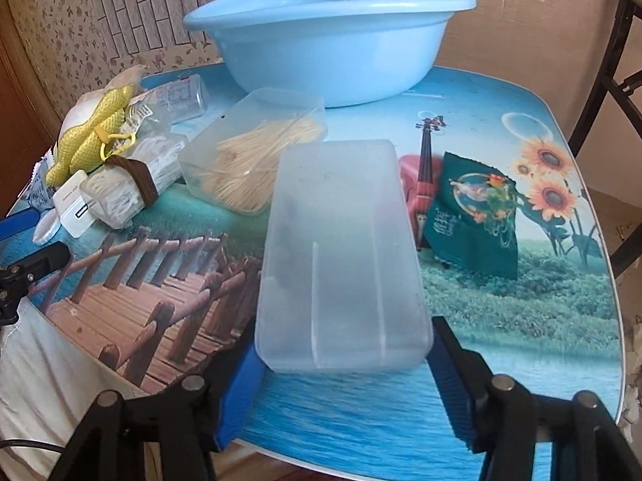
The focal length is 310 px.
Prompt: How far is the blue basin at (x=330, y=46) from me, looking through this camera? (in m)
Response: around 0.170 m

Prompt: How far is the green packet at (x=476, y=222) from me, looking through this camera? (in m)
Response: around 0.150 m

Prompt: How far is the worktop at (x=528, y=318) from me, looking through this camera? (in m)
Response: around 0.124 m

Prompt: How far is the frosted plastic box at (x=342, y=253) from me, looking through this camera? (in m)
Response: around 0.117 m

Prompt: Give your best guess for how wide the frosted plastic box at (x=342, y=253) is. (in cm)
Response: around 5.9 cm

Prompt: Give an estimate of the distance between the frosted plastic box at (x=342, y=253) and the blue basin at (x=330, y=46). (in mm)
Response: around 139 mm

